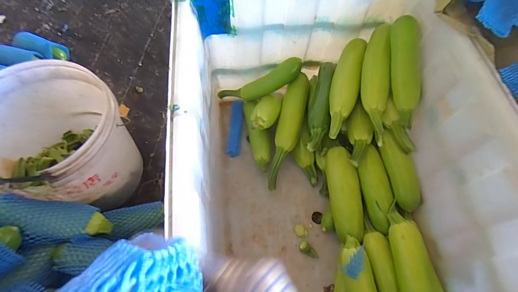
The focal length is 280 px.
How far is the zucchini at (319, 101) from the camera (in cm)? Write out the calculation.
Edges: (324, 62), (315, 150)
Actual span ≈ 20.8 cm
Span in pixels = √((324 - 315)² + (150 - 62)²) = 88 px
Distance from the camera = focal length · actual span / span in pixels = 280 · 20.8 / 88 = 66.2 cm
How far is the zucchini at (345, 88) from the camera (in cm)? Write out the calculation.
Edges: (351, 40), (335, 138)
Actual span ≈ 22.0 cm
Span in pixels = √((351 - 335)² + (138 - 40)²) = 99 px
Distance from the camera = focal length · actual span / span in pixels = 280 · 22.0 / 99 = 62.2 cm
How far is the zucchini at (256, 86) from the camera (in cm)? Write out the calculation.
Edges: (220, 98), (301, 59)
Actual span ≈ 23.6 cm
Span in pixels = √((301 - 220)² + (98 - 59)²) = 90 px
Distance from the camera = focal length · actual span / span in pixels = 280 · 23.6 / 90 = 73.4 cm
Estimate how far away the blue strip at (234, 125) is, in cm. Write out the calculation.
Edges: (239, 100), (232, 157)
Actual span ≈ 15.4 cm
Span in pixels = √((239 - 232)² + (157 - 100)²) = 57 px
Distance from the camera = focal length · actual span / span in pixels = 280 · 15.4 / 57 = 75.6 cm
